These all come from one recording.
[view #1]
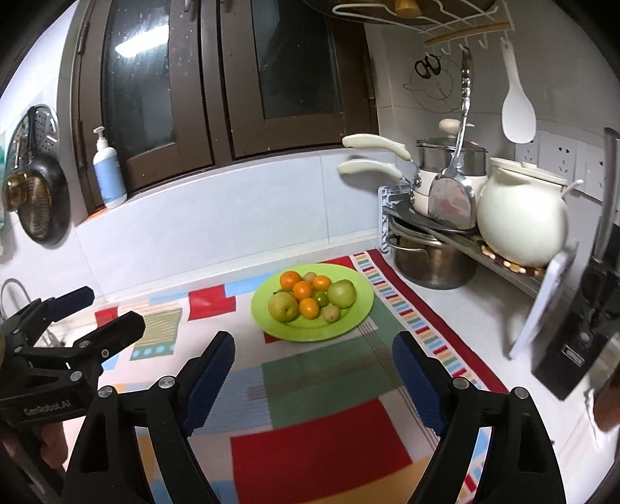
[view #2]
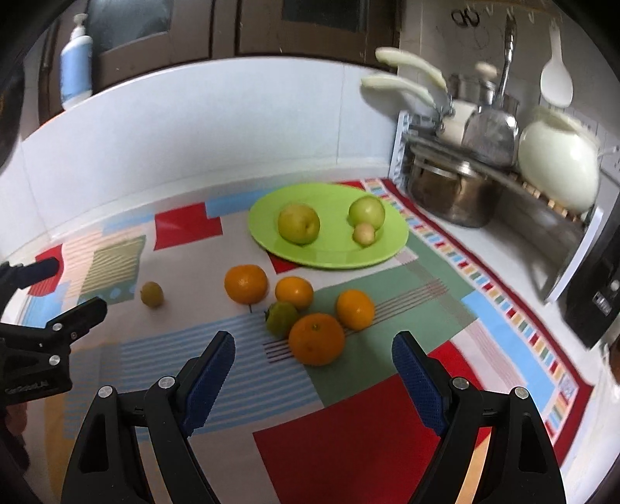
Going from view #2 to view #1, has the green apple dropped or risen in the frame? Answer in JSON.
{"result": "dropped"}
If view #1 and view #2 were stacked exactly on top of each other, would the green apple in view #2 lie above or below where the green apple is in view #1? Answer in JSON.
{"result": "above"}
